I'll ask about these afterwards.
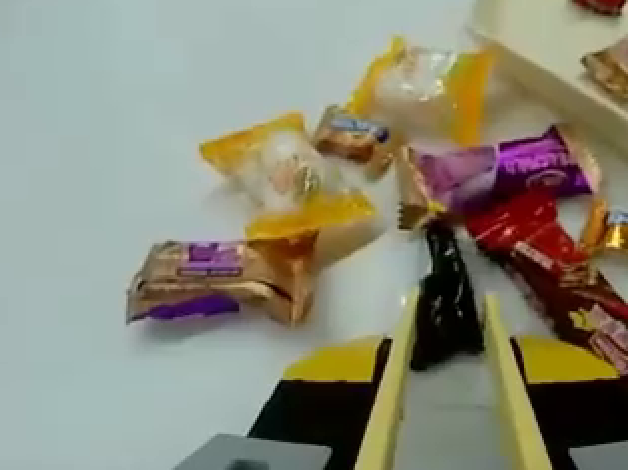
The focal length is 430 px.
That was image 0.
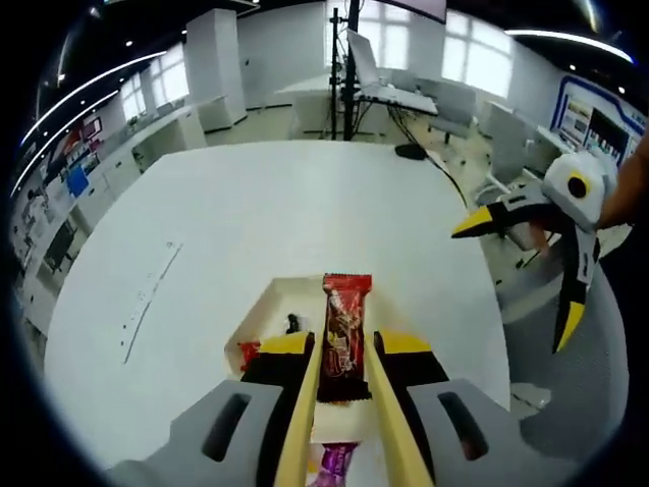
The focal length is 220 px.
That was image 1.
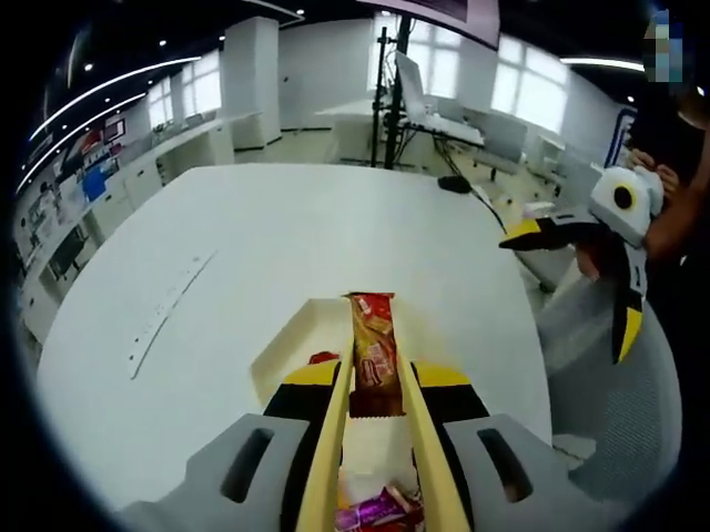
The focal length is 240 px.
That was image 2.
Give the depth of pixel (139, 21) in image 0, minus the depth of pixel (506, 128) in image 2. -173.9 cm
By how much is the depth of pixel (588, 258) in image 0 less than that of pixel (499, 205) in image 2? 198.3 cm
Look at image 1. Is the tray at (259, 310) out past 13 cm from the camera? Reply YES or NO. YES
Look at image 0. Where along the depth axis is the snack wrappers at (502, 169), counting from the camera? ~15.0 cm
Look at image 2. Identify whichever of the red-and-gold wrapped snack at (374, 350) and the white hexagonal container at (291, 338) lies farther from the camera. The white hexagonal container
